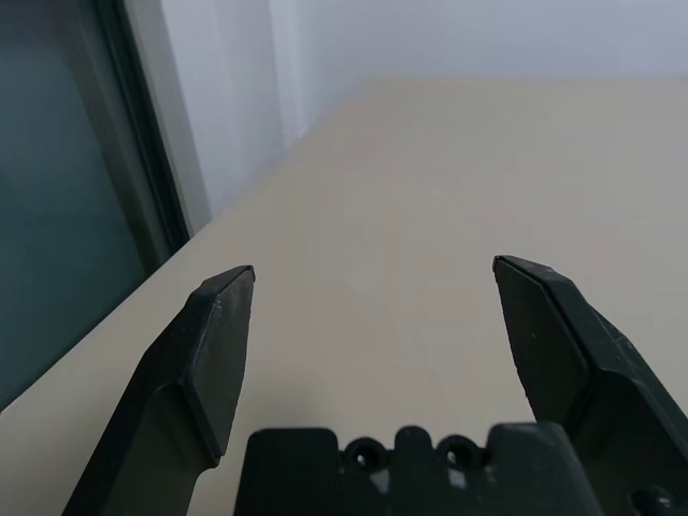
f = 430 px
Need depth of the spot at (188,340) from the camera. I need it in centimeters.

8.4 cm.

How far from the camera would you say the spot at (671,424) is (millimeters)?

Roughly 65 mm.

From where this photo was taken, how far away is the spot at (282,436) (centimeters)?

About 6.4 cm.

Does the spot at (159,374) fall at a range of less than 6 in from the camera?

Yes

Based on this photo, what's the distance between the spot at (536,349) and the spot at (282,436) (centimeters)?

That's roughly 6.4 cm.

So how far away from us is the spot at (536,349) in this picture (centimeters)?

Depth: 9.8 cm.

